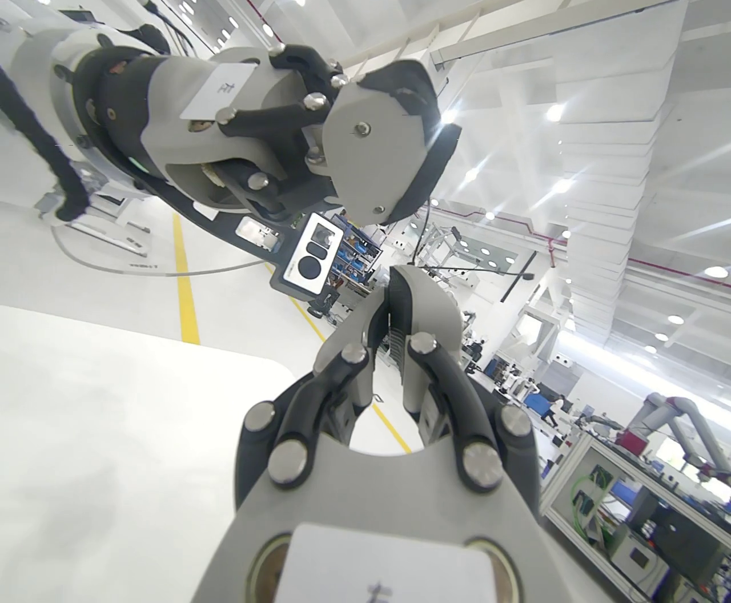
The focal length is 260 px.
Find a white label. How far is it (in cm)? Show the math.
Location: (331, 564)
Endpoints: (285, 563), (490, 563)
Size in the image = 490 - 285 = 205 px
True size ≈ 3.4 cm
Distance from the camera = focal length * true size / size in the image = 260 * 3.4 / 205 = 4.3 cm
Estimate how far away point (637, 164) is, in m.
3.181
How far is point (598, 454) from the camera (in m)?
2.263
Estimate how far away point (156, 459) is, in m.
0.283
